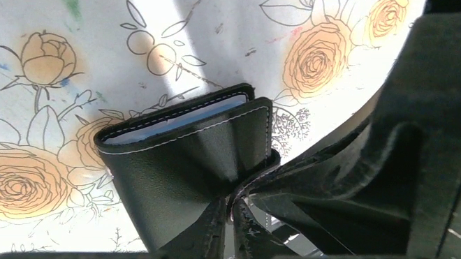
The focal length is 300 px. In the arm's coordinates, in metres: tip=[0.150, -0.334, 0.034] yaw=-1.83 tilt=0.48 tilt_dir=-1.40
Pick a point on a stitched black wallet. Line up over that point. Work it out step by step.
Stitched black wallet: at (182, 153)
Going straight down, the gripper lands at: (227, 202)
Offset right in the image: about -0.018 m
Offset up in the image: about 0.032 m
Image right, in the arm's axes = (cos(yaw), sin(yaw)) = (cos(-1.83), sin(-1.83)) = (-0.256, -0.967)
Image up, in the arm's axes = (-sin(yaw), cos(yaw)) = (0.967, -0.256)
Move = offset right * image right + offset up * image up = -0.018 * (-0.256, -0.967) + 0.032 * (0.967, -0.256) = (0.036, 0.009) m
New position = tip + move = (0.150, -0.334) + (0.036, 0.009) = (0.186, -0.325) m
Distance to move = sqrt(0.036^2 + 0.009^2) = 0.037 m
Lined up before the move (within 0.02 m)? 0.037 >= 0.02, so no
